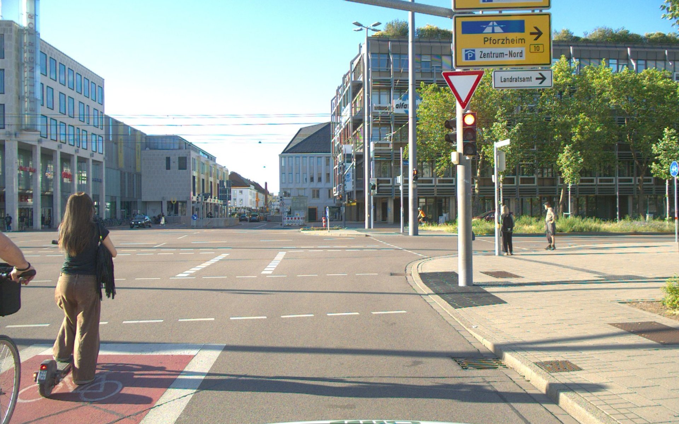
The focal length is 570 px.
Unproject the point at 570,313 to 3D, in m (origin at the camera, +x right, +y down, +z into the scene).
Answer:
(3.18, 1.41, 8.05)

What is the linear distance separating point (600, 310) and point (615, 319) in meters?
0.68

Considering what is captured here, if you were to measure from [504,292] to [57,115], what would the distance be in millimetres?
72176

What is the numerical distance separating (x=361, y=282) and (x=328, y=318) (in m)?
3.96

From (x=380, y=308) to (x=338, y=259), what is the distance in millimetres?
8305

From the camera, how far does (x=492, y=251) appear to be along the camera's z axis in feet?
65.2

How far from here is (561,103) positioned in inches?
2338

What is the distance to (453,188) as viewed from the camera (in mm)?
67797

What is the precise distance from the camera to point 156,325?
24.3ft

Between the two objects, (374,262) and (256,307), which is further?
(374,262)

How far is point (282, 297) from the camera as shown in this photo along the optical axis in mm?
9795

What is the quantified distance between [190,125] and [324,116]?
28.6 feet

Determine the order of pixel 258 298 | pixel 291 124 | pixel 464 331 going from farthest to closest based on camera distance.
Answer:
pixel 291 124 → pixel 258 298 → pixel 464 331

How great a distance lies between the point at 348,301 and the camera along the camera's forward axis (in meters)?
9.43

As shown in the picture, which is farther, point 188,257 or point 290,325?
point 188,257

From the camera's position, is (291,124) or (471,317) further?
(291,124)

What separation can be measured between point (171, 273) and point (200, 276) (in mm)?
966

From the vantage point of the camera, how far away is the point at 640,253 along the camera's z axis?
1757 cm

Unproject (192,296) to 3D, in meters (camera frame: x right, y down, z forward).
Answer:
(-2.62, 1.44, 9.80)

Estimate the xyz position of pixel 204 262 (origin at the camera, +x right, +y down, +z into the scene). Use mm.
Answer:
(-4053, 1476, 16477)

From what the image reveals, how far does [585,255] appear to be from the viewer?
56.7ft

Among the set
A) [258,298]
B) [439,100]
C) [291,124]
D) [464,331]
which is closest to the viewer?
[464,331]

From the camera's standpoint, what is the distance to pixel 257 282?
11.8 m
